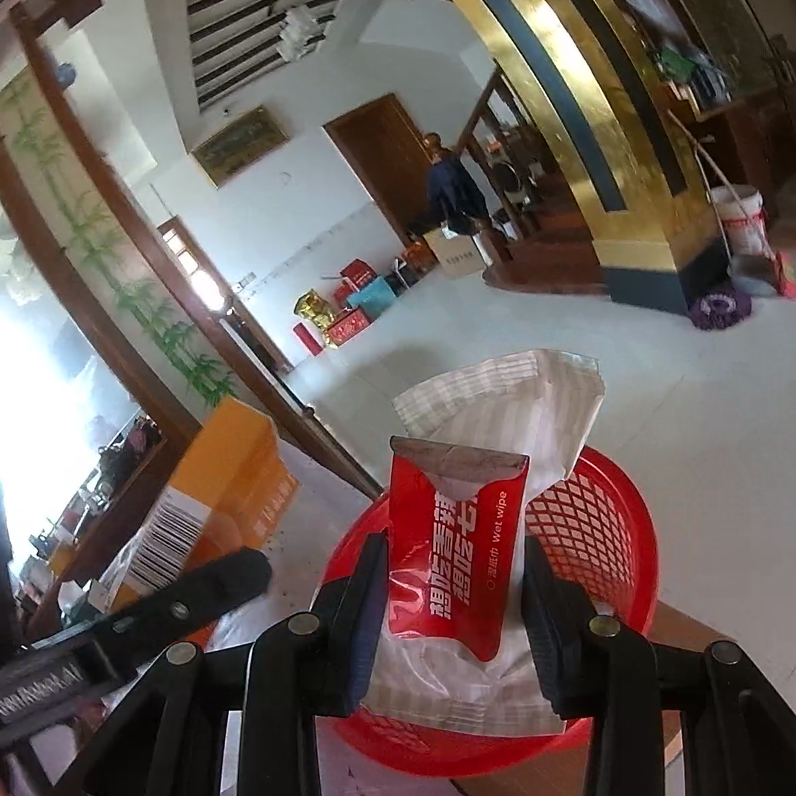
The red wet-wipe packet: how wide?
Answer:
Roughly 3.4 cm.
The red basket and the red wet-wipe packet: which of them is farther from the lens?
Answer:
The more distant is the red basket.
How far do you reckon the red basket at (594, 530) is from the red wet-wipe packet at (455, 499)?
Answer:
Close to 15.7 cm.
